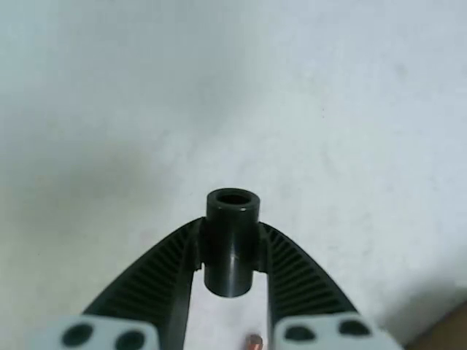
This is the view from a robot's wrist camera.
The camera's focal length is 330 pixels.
40 millimeters of clearance, enough for the black sleeve at pixel <232, 241>?
1: Yes 2: No
1
Estimate the actual length of the black sleeve at pixel <232, 241>.
1: 42 millimeters 2: 26 millimeters
1
